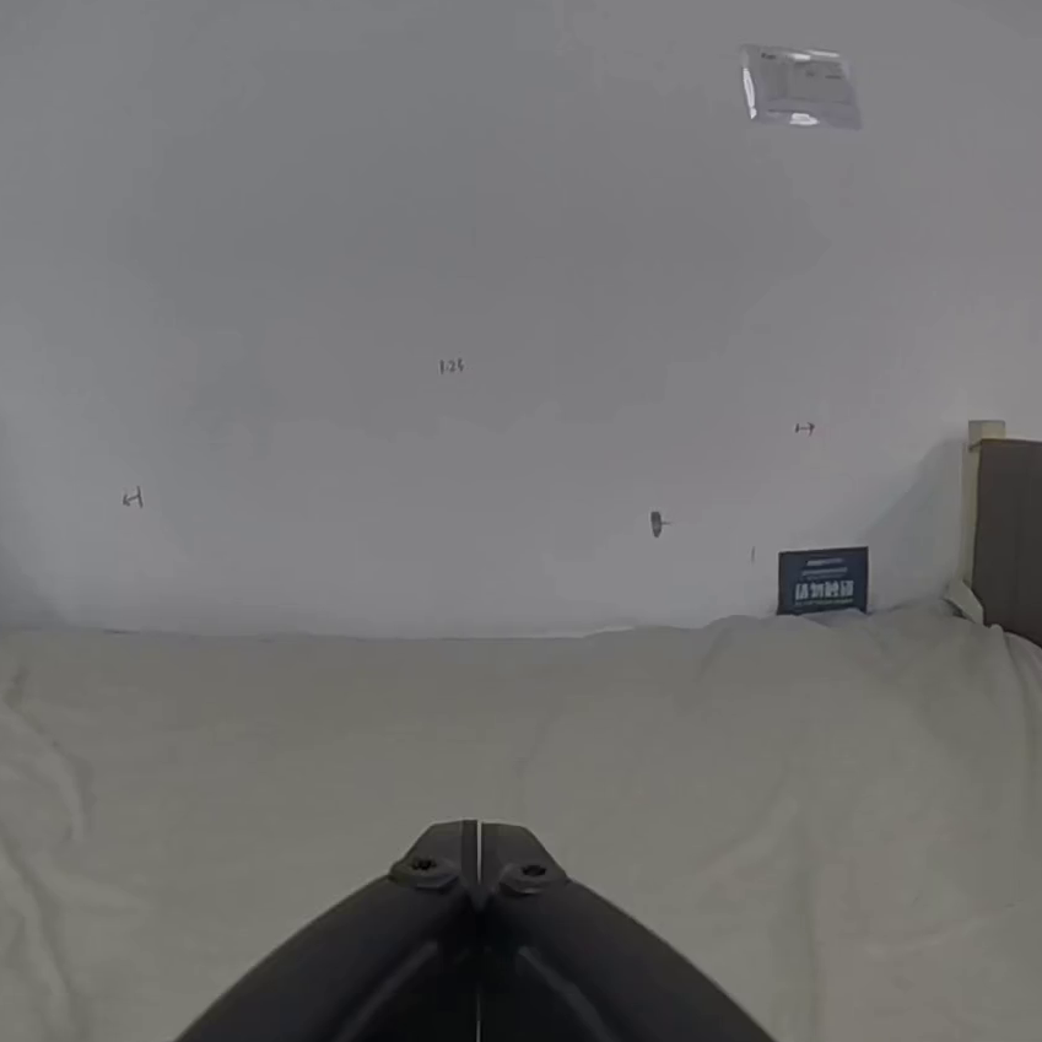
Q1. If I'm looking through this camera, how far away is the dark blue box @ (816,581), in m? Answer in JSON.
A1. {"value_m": 1.143}

